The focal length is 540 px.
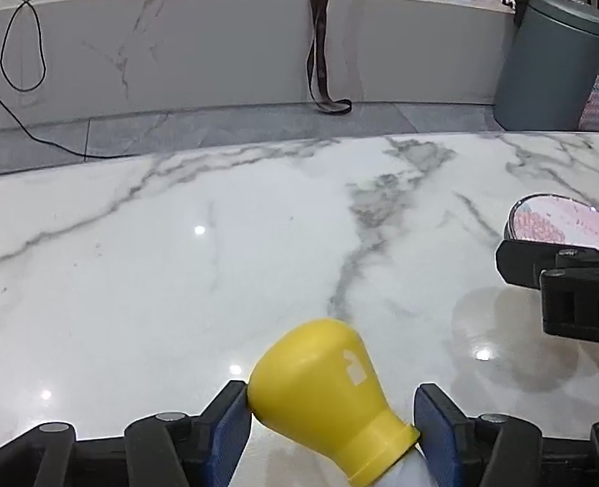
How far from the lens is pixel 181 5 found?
107.3cm

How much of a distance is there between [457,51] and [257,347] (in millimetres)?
1302

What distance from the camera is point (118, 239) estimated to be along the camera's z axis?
28.6 centimetres

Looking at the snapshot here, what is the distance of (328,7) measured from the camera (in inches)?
46.05

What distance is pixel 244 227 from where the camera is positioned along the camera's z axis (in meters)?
0.304

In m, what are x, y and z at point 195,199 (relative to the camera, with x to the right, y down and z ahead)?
(-0.063, -0.027, 0.320)

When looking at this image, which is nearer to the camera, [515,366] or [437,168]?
[515,366]

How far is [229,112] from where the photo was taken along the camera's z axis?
125.8cm

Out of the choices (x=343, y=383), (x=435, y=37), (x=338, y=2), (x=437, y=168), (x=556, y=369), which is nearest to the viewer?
(x=343, y=383)

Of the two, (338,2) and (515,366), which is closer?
(515,366)

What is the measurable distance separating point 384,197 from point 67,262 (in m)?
0.197

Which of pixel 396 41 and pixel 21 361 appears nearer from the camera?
pixel 21 361

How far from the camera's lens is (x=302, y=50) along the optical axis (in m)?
1.224

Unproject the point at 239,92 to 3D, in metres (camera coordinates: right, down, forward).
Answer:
(-0.146, -0.362, 1.251)

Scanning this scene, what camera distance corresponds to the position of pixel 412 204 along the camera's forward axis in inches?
13.32

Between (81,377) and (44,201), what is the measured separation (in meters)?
0.139

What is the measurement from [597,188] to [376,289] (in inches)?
9.52

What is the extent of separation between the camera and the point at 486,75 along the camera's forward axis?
1.396 m

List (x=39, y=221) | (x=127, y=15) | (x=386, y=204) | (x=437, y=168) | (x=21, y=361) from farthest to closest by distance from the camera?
(x=127, y=15) → (x=437, y=168) → (x=386, y=204) → (x=39, y=221) → (x=21, y=361)

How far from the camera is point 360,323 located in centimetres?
25.6

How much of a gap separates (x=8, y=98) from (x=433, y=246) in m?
1.125

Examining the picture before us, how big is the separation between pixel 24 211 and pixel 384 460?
10.47 inches

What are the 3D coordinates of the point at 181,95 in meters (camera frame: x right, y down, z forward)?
(-0.282, -0.351, 1.214)
